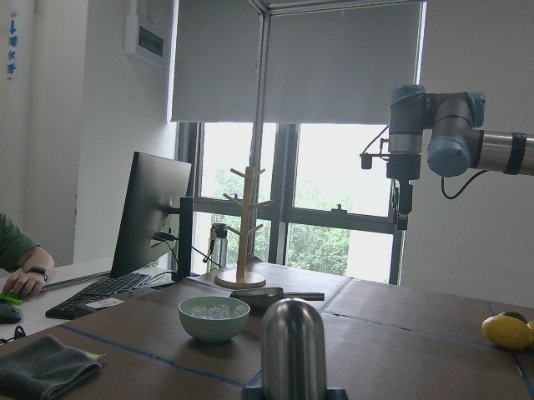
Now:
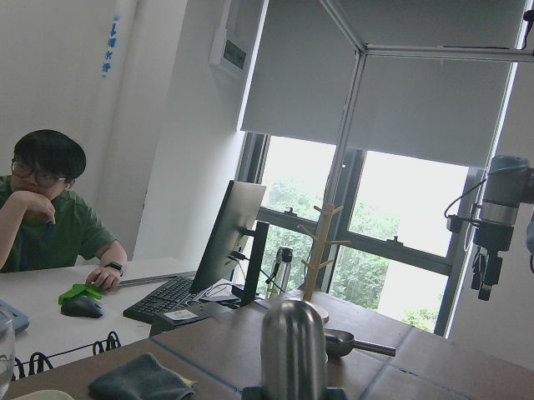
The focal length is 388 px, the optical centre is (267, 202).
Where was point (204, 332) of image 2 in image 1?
[125, 311]
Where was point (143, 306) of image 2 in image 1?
[68, 304]
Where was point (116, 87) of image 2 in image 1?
[25, 90]
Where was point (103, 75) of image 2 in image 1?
[9, 77]
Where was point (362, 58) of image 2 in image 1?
[266, 19]
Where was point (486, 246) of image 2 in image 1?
[397, 177]
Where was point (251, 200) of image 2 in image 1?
[170, 175]
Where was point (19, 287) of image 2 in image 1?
out of view
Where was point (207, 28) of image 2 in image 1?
[116, 17]
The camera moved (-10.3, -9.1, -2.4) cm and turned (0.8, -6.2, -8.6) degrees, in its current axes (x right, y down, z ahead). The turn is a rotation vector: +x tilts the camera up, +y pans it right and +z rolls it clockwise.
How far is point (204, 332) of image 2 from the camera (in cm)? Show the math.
In image 1: (125, 311)
Lens distortion: small
Without the rotation = (125, 311) rotated by (-0.8, 6.2, 8.6) degrees = (156, 294)
Disparity in x = 156 - 204 = -48 px
Pixels from centre = 156 - 267 = -111 px
Depth = (focal length · move right - pixels from centre · move ahead) / disparity = (388 · (-10.3) - (-111) · (-2.4)) / (-48) = (-3996.4 - 266.4) / (-48) = -4262.8 / (-48) = 88.8 cm
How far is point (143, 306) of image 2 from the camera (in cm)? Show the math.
In image 1: (68, 304)
Lens distortion: small
Without the rotation = (68, 304) rotated by (-0.8, 6.2, 8.6) degrees = (105, 278)
Disparity in x = 105 - 143 = -38 px
Pixels from centre = 105 - 267 = -162 px
Depth = (focal length · move right - pixels from centre · move ahead) / disparity = (388 · (-10.3) - (-162) · (-2.4)) / (-38) = (-3996.4 - 388.8) / (-38) = -4385.2 / (-38) = 115.4 cm
